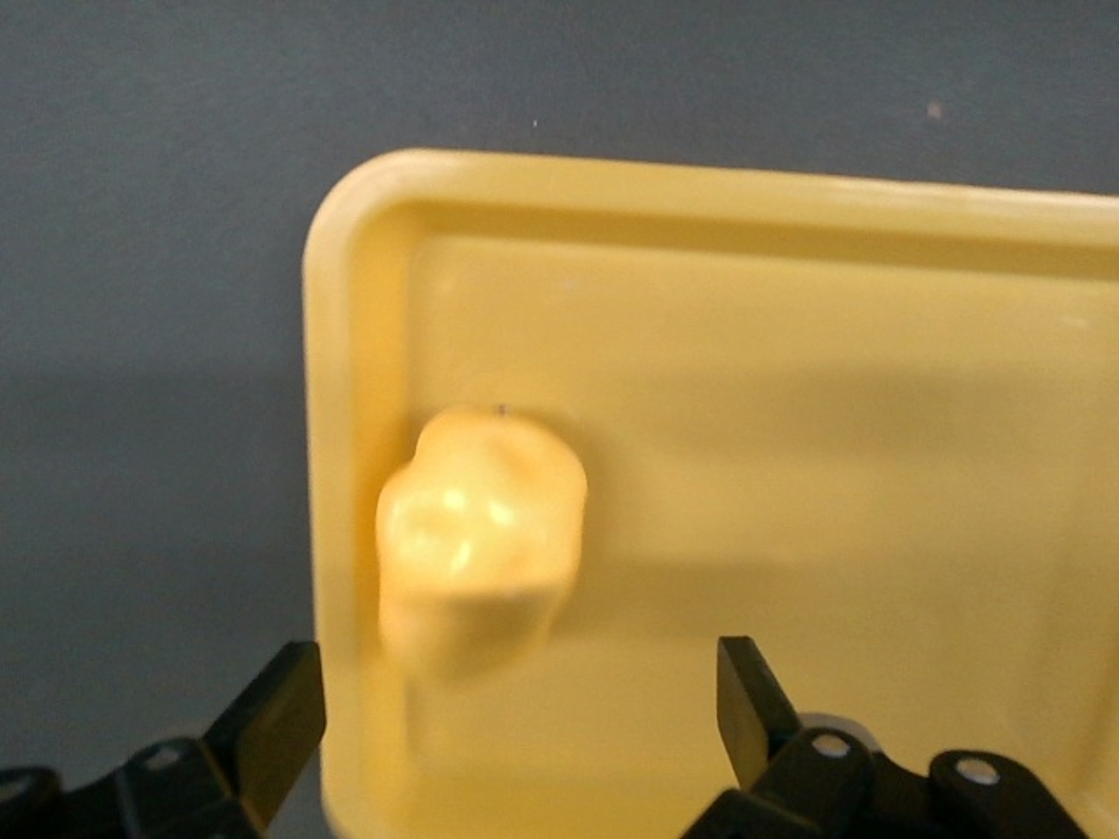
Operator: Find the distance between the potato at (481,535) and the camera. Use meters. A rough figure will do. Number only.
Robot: 0.20
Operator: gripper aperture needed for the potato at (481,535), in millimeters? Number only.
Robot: 65
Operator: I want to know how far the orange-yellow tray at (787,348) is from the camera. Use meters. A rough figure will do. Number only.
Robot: 0.23
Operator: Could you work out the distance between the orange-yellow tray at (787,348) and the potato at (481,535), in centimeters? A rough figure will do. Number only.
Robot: 12
